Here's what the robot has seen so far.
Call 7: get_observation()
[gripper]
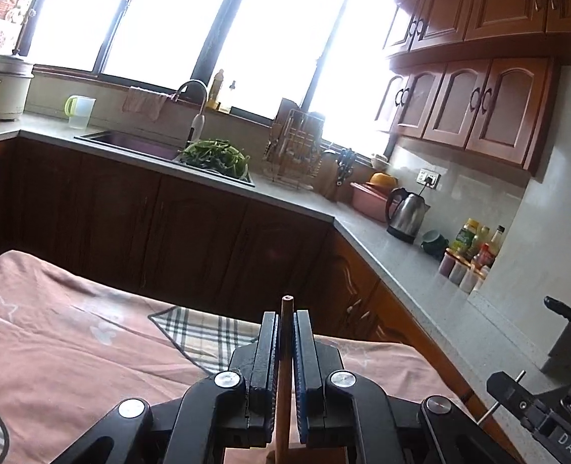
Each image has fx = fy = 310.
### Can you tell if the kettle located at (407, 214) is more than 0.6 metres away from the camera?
Yes.

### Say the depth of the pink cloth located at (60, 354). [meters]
0.274 metres.

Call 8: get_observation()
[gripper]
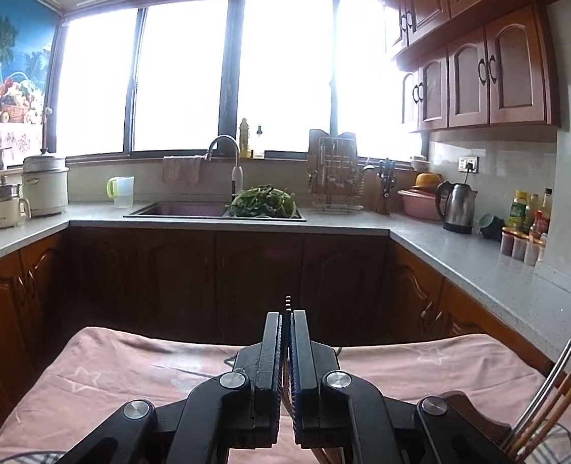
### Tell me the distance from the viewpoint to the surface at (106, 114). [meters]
1.776 metres.

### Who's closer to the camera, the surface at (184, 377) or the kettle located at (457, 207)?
The surface at (184, 377).

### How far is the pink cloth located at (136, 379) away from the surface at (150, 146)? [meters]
1.805 metres.

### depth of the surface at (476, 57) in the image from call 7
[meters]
0.955 metres.

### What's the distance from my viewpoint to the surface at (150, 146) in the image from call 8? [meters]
1.866 metres.

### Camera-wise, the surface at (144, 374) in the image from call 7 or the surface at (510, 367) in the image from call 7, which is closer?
The surface at (144, 374) in the image from call 7.

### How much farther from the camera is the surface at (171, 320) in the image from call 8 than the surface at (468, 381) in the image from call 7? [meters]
0.828 metres.

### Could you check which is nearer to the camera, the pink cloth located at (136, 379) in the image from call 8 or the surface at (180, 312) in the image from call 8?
The pink cloth located at (136, 379) in the image from call 8.

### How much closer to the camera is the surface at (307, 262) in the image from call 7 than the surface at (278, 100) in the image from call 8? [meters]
0.513 metres.

